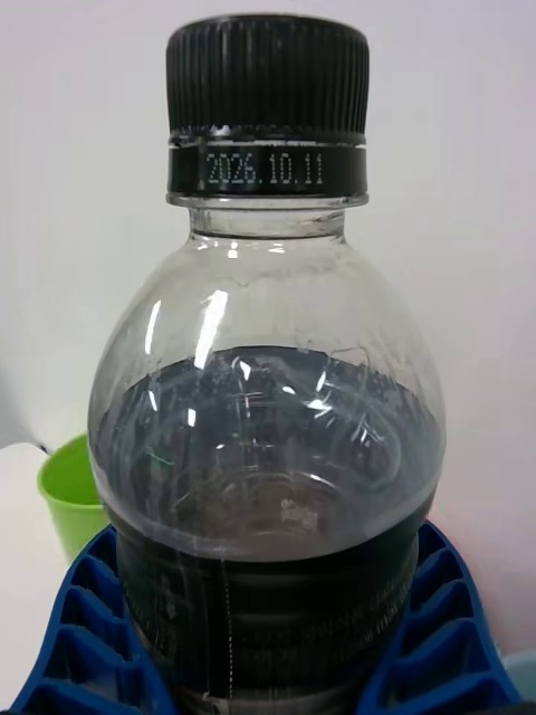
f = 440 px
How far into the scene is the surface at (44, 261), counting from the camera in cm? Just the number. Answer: 62.5
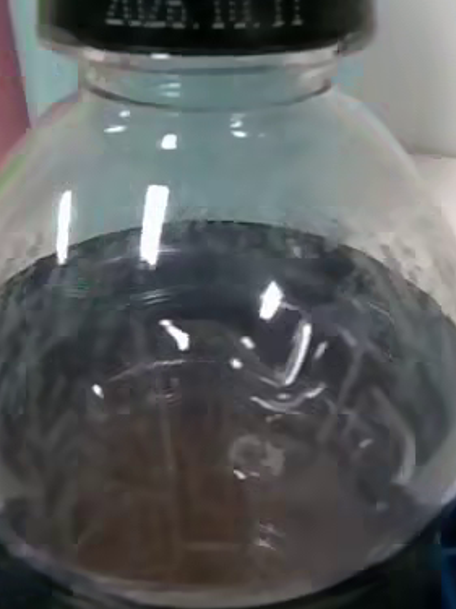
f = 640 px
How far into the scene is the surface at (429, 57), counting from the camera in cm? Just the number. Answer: 39.3
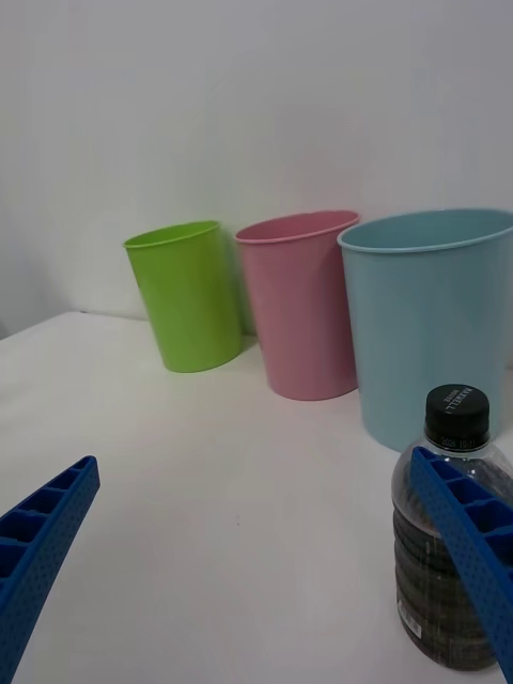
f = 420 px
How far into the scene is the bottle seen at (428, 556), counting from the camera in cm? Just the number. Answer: 22.9
